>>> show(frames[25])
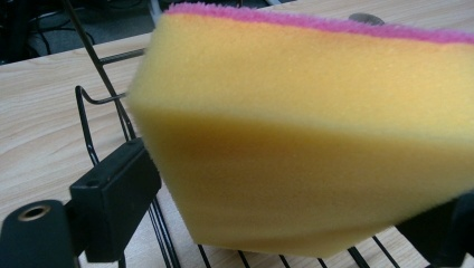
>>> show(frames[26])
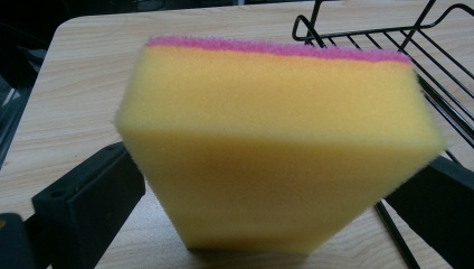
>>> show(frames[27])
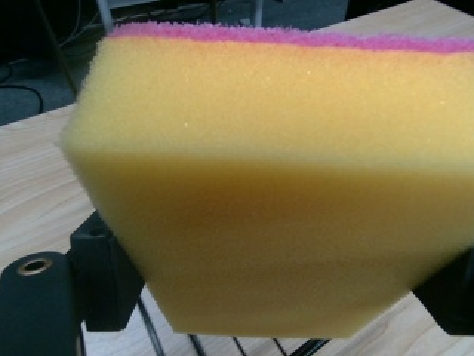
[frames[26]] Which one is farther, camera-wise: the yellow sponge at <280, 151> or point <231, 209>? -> Point <231, 209>
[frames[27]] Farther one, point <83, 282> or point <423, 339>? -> Point <423, 339>
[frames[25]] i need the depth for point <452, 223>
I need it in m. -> Approximately 0.06m
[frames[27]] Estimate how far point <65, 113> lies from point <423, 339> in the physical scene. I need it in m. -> Approximately 0.36m
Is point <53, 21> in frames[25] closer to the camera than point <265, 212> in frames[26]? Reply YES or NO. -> NO
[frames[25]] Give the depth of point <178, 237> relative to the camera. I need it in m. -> Approximately 0.16m
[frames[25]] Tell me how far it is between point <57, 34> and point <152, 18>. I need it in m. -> Approximately 0.49m
